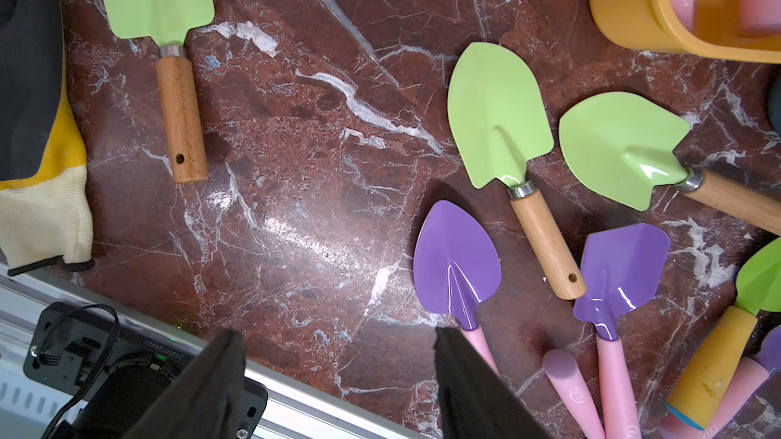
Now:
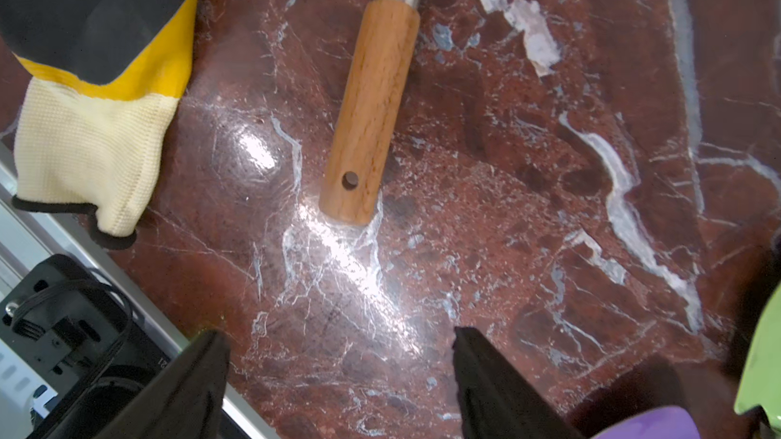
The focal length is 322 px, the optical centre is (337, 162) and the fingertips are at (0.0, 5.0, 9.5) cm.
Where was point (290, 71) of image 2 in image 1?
[141, 118]
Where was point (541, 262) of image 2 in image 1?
[335, 157]
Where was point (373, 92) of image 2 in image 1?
[172, 108]
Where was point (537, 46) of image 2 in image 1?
[262, 42]
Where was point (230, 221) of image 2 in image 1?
[149, 225]
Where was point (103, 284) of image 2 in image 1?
[86, 306]
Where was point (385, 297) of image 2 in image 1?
[262, 225]
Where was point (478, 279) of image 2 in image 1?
[307, 186]
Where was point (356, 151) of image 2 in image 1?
[176, 141]
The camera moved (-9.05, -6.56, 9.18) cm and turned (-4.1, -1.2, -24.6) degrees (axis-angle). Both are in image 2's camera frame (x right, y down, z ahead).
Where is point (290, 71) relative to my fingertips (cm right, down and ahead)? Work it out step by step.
In image 1: (141, 118)
Lens distortion: small
With the camera's turn undone = (141, 118) rotated by (4.1, 1.2, 24.6) degrees = (187, 18)
Parallax in x = 187 - 290 = -103 px
Pixels from centre = 187 - 337 = -150 px
Depth = (focal length · move right - pixels from centre · move ahead) / parallax = (322 · (-9.05) - (-150) · 9.18) / (-103) = (-2914.1 - (-1377)) / (-103) = -1537.1 / (-103) = 14.9 cm
Right of the camera ≈ -2.2 cm
Down from the camera ≈ -4.0 cm
From the fingertips = (right, down, depth) - fingertips = (-2.2, -4.0, 14.9) - (0.0, 5.0, 9.5) = (-2.2, -9.0, 5.4) cm
Would closing now pinch that exact spot? no
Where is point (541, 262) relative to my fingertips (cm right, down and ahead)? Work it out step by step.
In image 1: (335, 157)
Lens distortion: small
With the camera's turn undone = (335, 157) rotated by (4.1, 1.2, 24.6) degrees = (349, 136)
Parallax in x = 349 - 541 = -192 px
Pixels from centre = 349 - 337 = 12 px
Depth = (focal length · move right - pixels from centre · move ahead) / parallax = (322 · (-9.05) - 12 · 9.18) / (-192) = (-2914.1 - 110.16) / (-192) = -3024.26 / (-192) = 15.8 cm
Right of the camera ≈ 10.1 cm
Down from the camera ≈ 4.5 cm
From the fingertips = (right, down, depth) - fingertips = (10.1, 4.5, 15.8) - (0.0, 5.0, 9.5) = (10.1, -0.5, 6.3) cm
Would closing now pinch that exact spot? no
